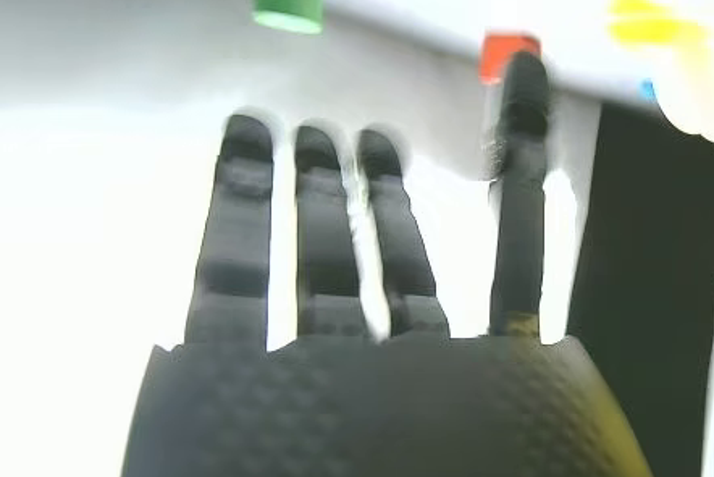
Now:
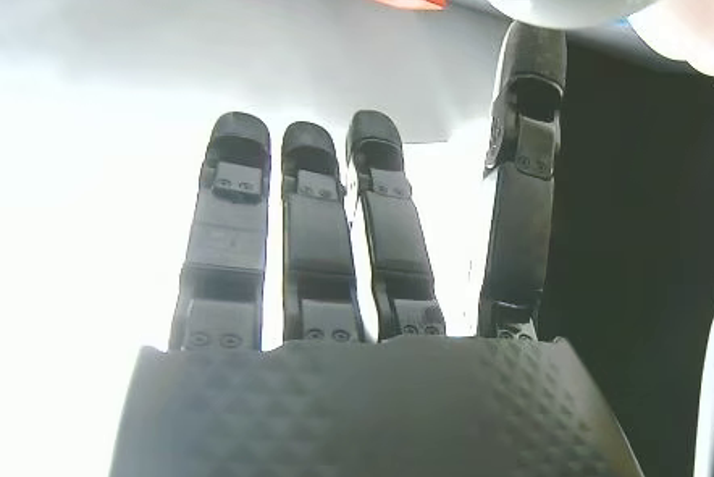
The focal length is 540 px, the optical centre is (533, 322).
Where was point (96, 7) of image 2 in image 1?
[293, 79]
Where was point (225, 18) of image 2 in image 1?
[371, 90]
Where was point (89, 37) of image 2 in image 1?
[287, 99]
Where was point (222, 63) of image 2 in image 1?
[365, 121]
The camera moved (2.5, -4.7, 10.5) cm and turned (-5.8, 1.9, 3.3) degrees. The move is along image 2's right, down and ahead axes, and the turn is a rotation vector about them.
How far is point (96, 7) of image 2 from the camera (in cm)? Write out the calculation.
Same point in image 1: (293, 79)
Lens distortion: too large to triangulate
Depth by eye ≈ 27.4 cm
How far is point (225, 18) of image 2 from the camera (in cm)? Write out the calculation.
Same point in image 1: (371, 90)
Lens distortion: too large to triangulate
Depth by eye ≈ 32.6 cm
